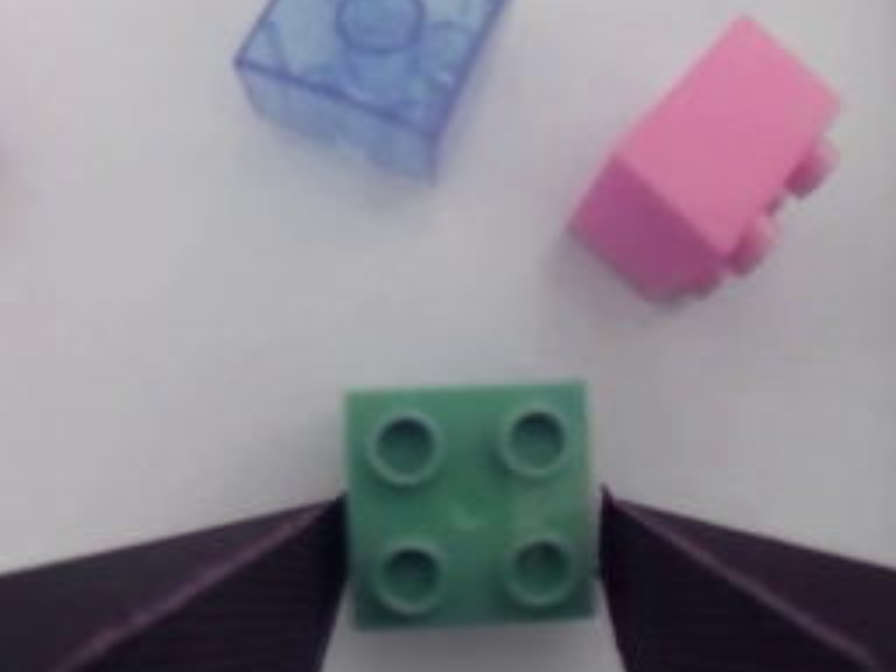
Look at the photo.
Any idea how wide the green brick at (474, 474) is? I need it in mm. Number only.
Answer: 31
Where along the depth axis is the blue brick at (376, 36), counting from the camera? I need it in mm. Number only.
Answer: 106
